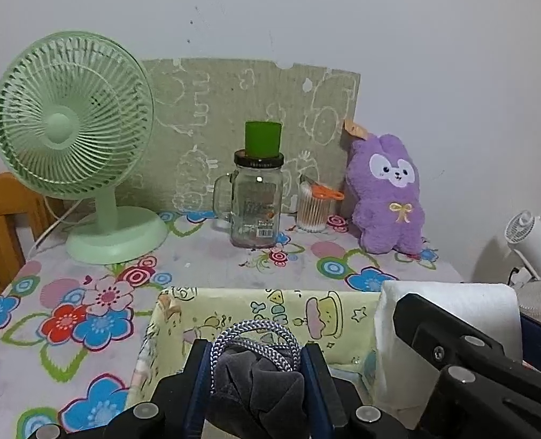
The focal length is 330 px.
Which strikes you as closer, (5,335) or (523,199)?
(5,335)

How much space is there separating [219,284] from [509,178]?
73.7 cm

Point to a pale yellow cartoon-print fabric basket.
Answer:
(250, 314)

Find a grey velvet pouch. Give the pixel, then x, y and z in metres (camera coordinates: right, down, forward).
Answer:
(261, 398), at (-0.002, 0.055, 0.091)

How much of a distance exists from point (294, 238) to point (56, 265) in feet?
1.237

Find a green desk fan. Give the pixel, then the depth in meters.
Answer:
(73,142), 0.311 meters

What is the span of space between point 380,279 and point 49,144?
461 mm

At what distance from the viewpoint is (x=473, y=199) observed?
67.3cm

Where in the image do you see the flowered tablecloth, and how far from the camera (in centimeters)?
[79, 319], 31.7 centimeters

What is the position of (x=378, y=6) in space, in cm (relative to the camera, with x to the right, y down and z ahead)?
(19.5, -39.1, 48.1)

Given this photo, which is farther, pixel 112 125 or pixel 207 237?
pixel 207 237

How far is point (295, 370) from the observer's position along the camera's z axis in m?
0.103

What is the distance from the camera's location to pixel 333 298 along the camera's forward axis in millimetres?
249

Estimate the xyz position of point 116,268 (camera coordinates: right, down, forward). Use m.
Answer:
(-0.212, 0.064, 0.416)

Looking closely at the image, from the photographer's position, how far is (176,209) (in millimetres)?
603

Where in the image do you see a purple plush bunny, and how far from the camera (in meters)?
(386, 193), 0.508 meters

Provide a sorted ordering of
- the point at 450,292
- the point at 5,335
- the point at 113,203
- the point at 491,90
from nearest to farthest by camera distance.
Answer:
1. the point at 450,292
2. the point at 5,335
3. the point at 113,203
4. the point at 491,90

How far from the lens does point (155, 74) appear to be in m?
0.496

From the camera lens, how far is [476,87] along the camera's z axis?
22.07 inches

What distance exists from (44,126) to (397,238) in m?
0.519

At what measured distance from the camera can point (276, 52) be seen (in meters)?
0.508

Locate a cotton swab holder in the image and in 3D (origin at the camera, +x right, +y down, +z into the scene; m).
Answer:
(314, 209), at (0.073, -0.017, 0.547)

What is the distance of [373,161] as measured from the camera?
53.0 centimetres
